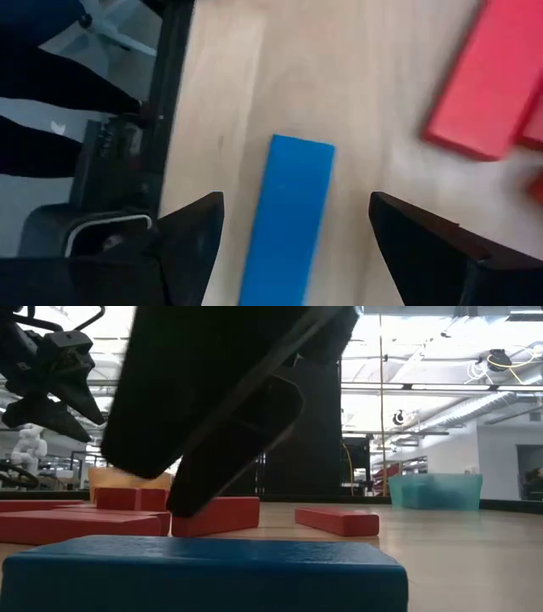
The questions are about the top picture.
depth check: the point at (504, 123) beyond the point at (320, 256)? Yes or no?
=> no
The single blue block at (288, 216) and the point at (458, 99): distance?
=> I'd say 8.1 cm.
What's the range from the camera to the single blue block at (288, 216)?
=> It's about 11.8 cm away.
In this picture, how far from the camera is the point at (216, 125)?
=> Its depth is about 14.3 cm.
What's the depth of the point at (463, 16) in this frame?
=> Somewhere near 11.7 cm.
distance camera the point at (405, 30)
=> I'd estimate 12.3 cm.
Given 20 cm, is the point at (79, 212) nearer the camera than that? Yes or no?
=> yes
